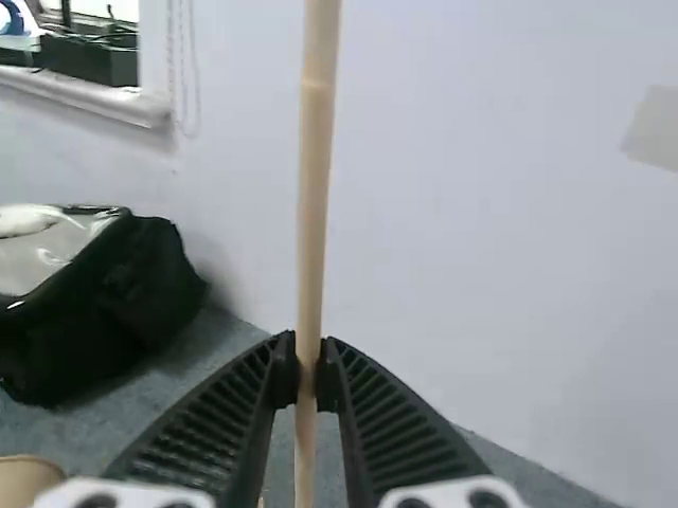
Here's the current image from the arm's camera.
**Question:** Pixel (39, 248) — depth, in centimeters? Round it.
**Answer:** 54 centimeters

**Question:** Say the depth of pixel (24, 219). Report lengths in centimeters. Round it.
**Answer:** 59 centimeters

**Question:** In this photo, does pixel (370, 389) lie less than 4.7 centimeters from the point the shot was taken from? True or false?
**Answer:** false

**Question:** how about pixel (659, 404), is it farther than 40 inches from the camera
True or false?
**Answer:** false

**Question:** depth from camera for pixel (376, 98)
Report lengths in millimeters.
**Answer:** 511 millimeters

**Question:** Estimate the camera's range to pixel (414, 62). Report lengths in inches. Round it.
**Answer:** 19 inches

